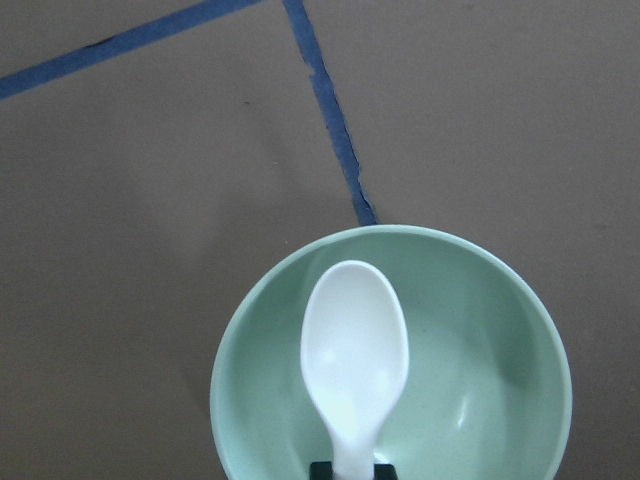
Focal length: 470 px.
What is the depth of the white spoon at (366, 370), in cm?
16.0
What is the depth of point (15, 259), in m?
0.230
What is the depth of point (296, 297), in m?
0.195
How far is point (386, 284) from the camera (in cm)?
17.3
